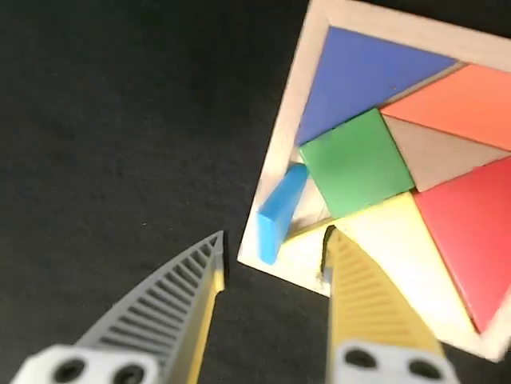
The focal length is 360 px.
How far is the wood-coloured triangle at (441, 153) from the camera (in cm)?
13.5
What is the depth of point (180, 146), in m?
0.171
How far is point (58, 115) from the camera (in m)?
0.181
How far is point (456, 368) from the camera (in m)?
0.165
